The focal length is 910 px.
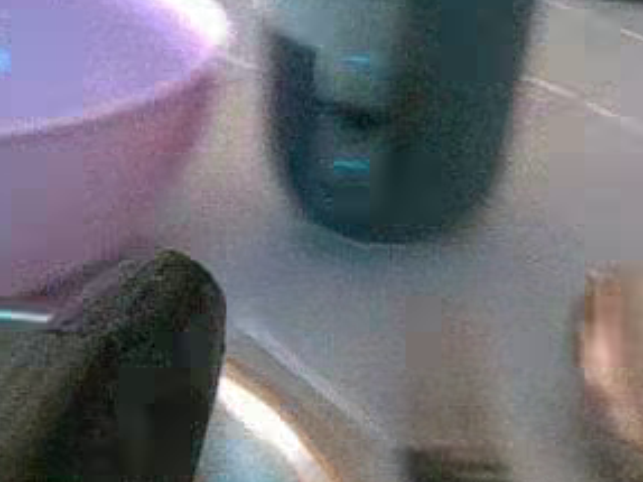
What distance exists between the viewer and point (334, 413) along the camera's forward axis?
210 mm

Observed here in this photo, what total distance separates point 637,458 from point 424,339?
0.065 meters

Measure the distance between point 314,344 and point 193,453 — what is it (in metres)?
0.138

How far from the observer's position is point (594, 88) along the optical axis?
0.407 metres

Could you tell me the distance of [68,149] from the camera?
186 mm

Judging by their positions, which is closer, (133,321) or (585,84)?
(133,321)

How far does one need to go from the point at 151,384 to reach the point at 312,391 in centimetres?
13.7

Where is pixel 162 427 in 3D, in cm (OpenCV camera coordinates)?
(-1.4, 1.7, 8.4)

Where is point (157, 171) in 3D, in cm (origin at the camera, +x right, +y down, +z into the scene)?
(-3.7, -1.6, 21.6)

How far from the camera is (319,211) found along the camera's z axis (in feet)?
0.887

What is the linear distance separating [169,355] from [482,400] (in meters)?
0.140

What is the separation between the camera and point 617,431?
0.197 meters

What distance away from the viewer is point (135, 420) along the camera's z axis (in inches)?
3.11

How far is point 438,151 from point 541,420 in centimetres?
7.5

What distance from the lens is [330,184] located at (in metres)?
0.256

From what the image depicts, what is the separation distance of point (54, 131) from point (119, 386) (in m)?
0.116

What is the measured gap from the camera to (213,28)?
0.786 ft

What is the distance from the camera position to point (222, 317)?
0.336 ft

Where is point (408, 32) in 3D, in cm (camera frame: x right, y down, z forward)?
(2.1, -5.0, 21.8)
